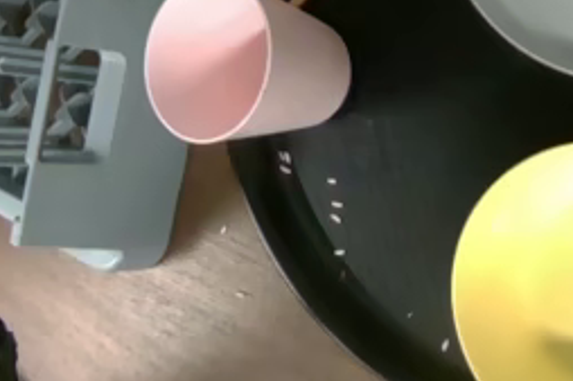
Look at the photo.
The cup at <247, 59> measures 9.6 centimeters across.
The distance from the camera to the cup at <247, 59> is 35.9 centimeters.
